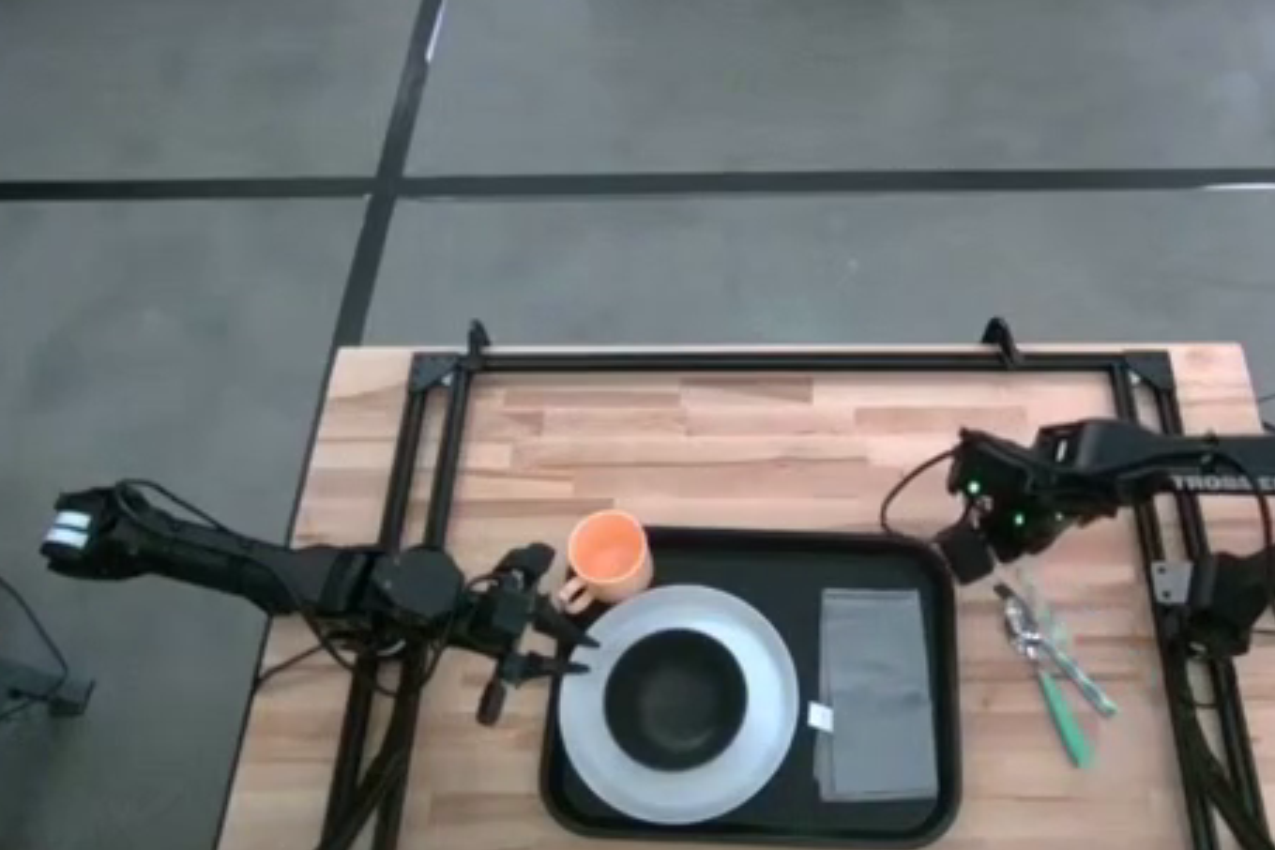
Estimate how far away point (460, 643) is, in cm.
89.1
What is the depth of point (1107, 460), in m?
0.76
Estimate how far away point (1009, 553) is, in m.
0.94
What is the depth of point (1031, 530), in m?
0.89
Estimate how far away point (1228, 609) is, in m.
0.89
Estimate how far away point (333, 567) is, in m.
0.85
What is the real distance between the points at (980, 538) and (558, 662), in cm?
45.2
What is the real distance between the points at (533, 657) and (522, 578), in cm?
8.8
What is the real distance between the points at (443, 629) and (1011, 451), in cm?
57.2
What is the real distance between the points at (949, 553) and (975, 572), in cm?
3.2
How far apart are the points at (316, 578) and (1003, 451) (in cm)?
65.4
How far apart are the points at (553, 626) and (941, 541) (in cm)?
41.2
